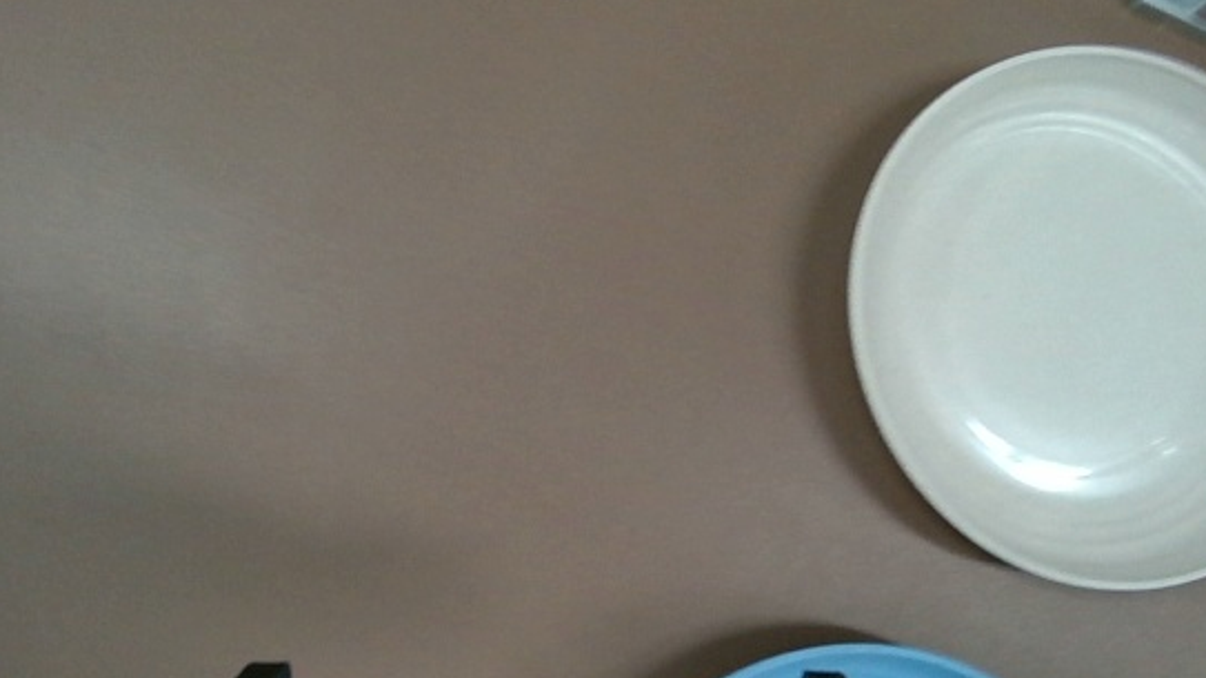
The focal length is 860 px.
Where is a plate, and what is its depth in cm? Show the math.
Location: (1076, 292)
Edge pixels: (1077, 47), (1077, 583)
Apparent span = 583 - 47 = 536 px
True span ≈ 19.5 cm
Depth = focal length × true span / apparent span = 860 × 19.5 / 536 = 31.3 cm
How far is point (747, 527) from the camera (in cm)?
31.4
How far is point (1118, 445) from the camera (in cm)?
32.6
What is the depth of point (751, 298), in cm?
32.2
